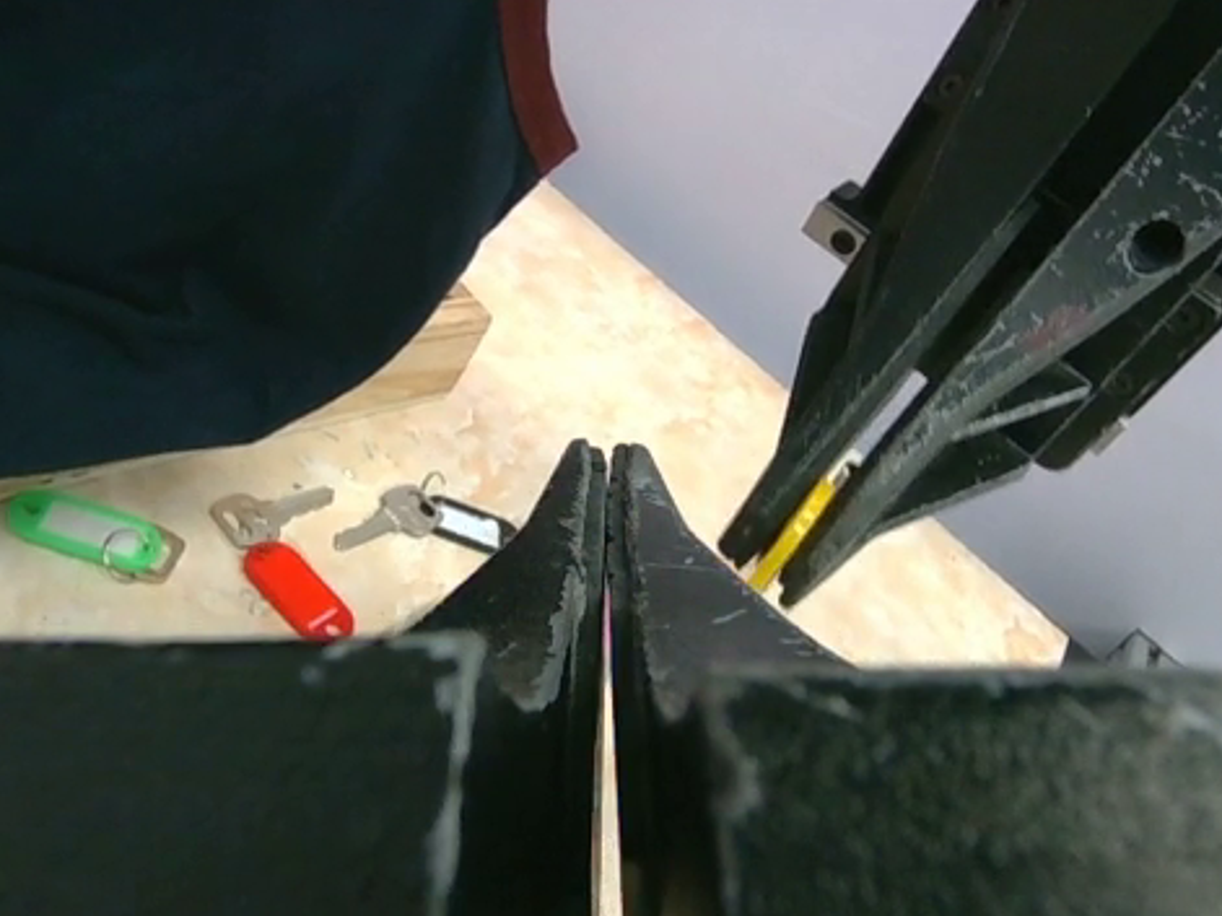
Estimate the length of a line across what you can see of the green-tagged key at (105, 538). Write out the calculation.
True size ≈ 5.5 cm
Endpoints: (12, 502), (174, 565)
Size in the image = √((174 - 12)² + (565 - 502)²) = 174 px
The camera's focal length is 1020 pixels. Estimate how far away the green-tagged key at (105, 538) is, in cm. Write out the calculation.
Distance from the camera = focal length × true size / size in the image = 1020 × 5.5 / 174 = 32.2 cm
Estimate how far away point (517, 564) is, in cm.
9.8
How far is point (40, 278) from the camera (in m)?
0.311
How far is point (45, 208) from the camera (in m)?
0.305
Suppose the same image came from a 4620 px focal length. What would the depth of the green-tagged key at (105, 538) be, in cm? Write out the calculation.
Distance from the camera = focal length × true size / size in the image = 4620 × 5.5 / 174 = 146.0 cm
